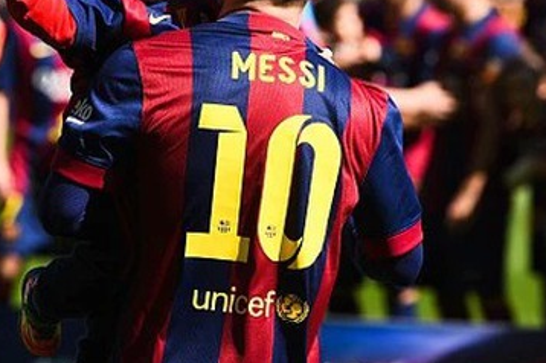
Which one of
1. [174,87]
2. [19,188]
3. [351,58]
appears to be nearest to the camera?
[174,87]

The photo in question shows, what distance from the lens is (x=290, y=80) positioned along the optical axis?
8.41m

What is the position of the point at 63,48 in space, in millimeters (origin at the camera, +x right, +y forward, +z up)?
(-435, 8756, 277)

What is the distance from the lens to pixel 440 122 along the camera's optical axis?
62.6 ft

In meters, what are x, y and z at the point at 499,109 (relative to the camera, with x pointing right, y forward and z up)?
(1.04, 19.42, 0.33)

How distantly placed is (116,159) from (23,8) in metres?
0.41

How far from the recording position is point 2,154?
65.1 ft

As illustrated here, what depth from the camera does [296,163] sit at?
8344mm

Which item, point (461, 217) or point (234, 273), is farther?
point (461, 217)

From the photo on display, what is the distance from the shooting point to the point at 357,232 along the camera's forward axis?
28.9 feet

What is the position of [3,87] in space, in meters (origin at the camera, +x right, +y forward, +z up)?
(-1.28, 20.13, 0.45)

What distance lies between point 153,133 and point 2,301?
12823 mm

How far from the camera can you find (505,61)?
63.2 ft

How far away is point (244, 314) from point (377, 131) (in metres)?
0.52

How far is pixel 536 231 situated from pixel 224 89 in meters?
11.5

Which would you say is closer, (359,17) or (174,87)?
(174,87)

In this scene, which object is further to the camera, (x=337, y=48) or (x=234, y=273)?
(x=337, y=48)

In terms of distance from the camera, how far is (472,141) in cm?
2075

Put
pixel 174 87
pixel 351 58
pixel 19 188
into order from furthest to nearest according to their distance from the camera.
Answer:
pixel 19 188 > pixel 351 58 > pixel 174 87

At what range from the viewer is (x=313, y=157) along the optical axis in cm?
836

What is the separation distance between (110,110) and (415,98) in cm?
839

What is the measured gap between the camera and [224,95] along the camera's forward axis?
8306 millimetres

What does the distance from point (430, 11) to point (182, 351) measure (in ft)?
39.3
